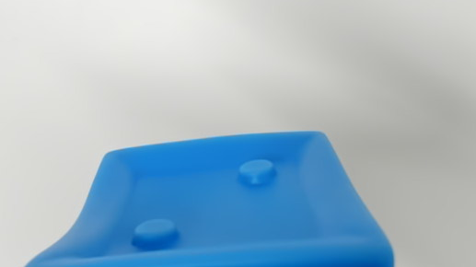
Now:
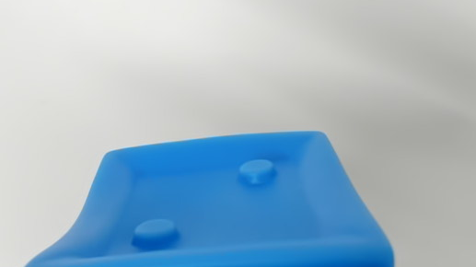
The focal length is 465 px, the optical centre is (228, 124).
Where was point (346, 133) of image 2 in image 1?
[430, 176]
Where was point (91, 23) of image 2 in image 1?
[191, 39]
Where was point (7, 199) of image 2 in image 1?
[76, 206]
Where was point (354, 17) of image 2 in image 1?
[457, 62]
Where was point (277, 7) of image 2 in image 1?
[382, 44]
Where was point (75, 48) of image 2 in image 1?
[170, 62]
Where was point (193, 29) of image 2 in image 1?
[293, 56]
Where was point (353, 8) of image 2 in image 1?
[457, 53]
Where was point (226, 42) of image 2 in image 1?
[325, 73]
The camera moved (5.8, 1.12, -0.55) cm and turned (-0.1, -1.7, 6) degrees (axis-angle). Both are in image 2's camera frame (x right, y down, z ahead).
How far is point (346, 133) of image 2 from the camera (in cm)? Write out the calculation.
In image 1: (430, 176)
Lens distortion: small
Without the rotation = (430, 176) rotated by (0.1, 1.7, -6) degrees = (451, 153)
Shift in x = 451 - 346 = 105 px
Pixels from centre = 451 - 228 = 223 px
Depth = (focal length * move right - pixels from centre * move ahead) / shift = (465 * 5.8 - 223 * (-0.55)) / 105 = (2697 - (-122.65)) / 105 = 2819.65 / 105 = 26.9 cm
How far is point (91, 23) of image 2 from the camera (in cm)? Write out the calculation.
In image 1: (191, 39)
Lens distortion: small
Without the rotation = (191, 39) rotated by (0.1, 1.7, -6) degrees = (196, 42)
Shift in x = 196 - 91 = 105 px
Pixels from centre = 196 - 228 = -32 px
Depth = (focal length * move right - pixels from centre * move ahead) / shift = (465 * 5.8 - (-32) * (-0.55)) / 105 = (2697 - 17.6) / 105 = 2679.4 / 105 = 25.5 cm
